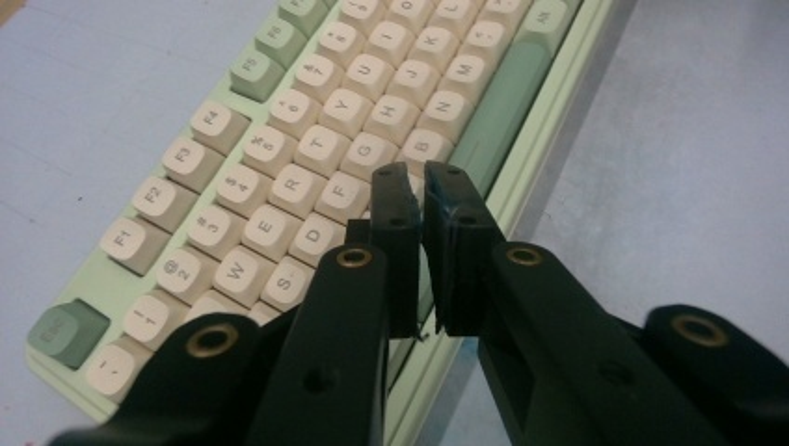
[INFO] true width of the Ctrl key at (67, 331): 1.9 cm
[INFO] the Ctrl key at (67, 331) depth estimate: 13.9 cm
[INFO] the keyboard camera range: 16.4 cm
